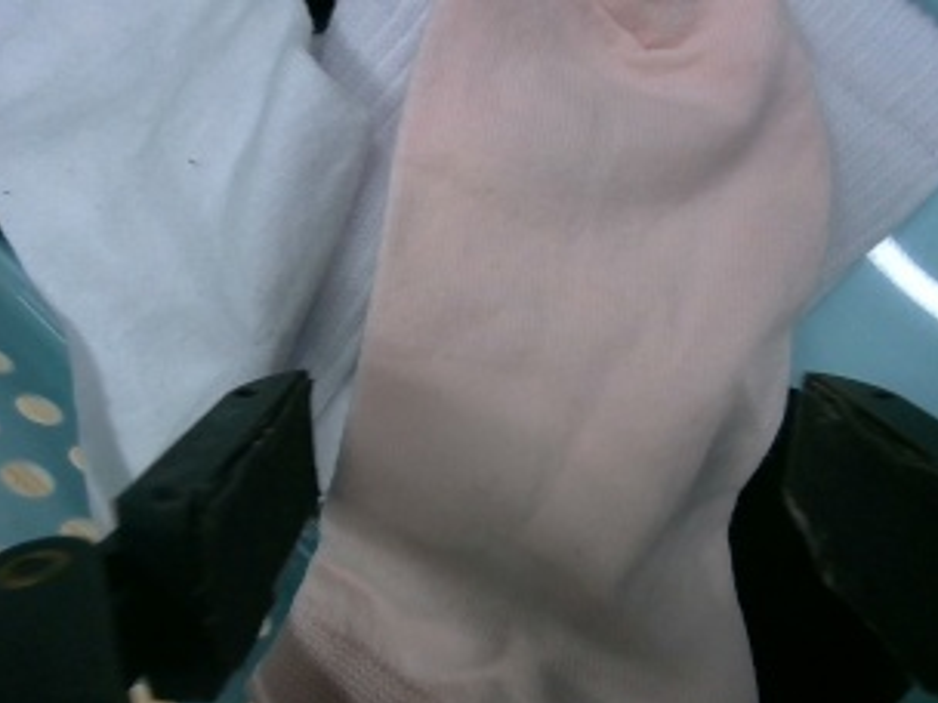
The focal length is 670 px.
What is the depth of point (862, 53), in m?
0.127
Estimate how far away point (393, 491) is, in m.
0.107
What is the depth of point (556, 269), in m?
0.111
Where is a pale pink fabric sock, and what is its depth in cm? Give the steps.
Location: (519, 608)
Opposite edges: (364, 345), (779, 404)
Apparent size = √((779 - 364)² + (404 - 345)²) = 419 px
Physical size ≈ 7.3 cm
Depth = focal length · physical size / apparent size = 670 · 7.3 / 419 = 11.7 cm
